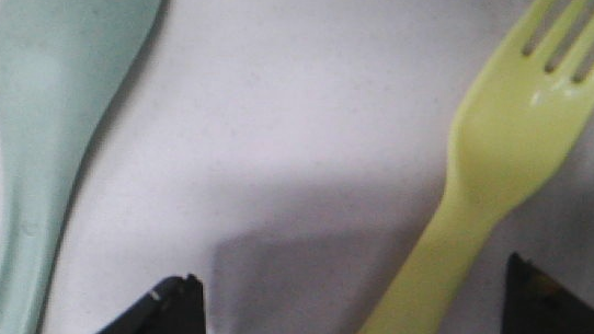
Question: How far from the tips of my gripper is the fork? Report lengths in mm. A rough figure will do. Just the number.
Answer: 56

